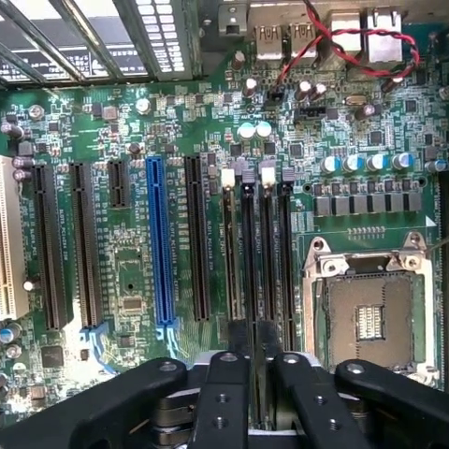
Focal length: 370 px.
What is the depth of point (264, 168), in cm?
19.1
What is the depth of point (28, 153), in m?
0.20
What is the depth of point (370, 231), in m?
0.21
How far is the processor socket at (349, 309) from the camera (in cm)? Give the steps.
True size ~ 7.9 cm
Opposite edges: (302, 311), (435, 306)
Apparent size = sqrt((435 - 302)**2 + (311 - 306)**2) = 133 px
Distance from the camera = focal length * true size / apparent size = 370 * 7.9 / 133 = 22.0 cm
